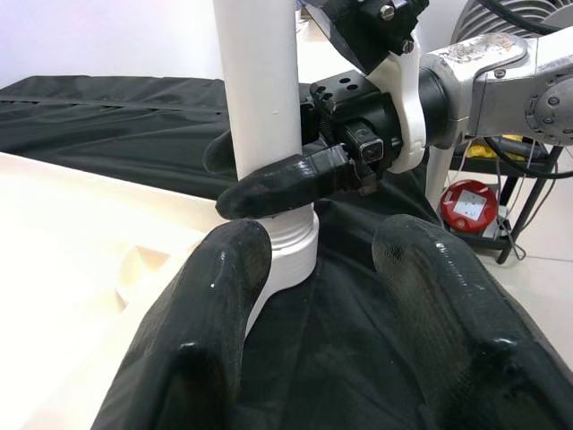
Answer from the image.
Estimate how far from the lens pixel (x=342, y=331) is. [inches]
Looks like 7.6 in.
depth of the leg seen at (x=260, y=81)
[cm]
Depth: 17.3 cm.
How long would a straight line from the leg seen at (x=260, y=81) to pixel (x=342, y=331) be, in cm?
About 13.6 cm apart.
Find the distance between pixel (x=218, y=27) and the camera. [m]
Looks like 0.171 m.
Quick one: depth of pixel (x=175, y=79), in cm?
54.4 cm from the camera.
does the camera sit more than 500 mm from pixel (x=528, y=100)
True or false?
false
